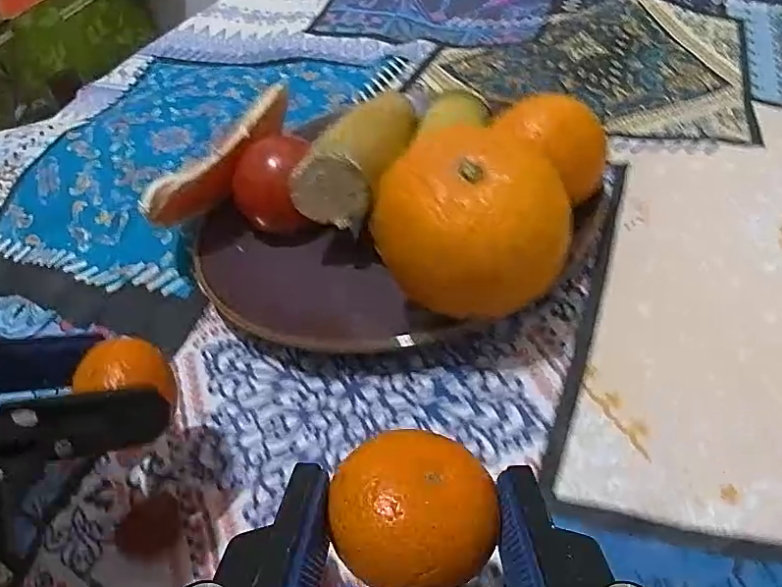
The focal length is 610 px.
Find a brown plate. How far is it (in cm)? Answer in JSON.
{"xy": [318, 288], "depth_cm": 26.5}
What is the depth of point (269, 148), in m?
0.273
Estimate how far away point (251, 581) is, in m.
0.079
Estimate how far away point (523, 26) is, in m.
0.433
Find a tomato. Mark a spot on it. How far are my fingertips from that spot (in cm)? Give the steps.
Where the fingertips would meet: pixel (412, 506), depth ≈ 12.9 cm
Tomato: pixel (264, 168), depth ≈ 26.9 cm
Ahead = object depth − fingertip depth = 26.9 − 12.9 = 14.0 cm
Right of the fingertips ≈ -6.7 cm
Down from the fingertips ≈ -11.5 cm
Total distance = √(ahead² + right² + down²) = √(14.0² + (-6.7)² + (-11.5)²) = 19.3 cm
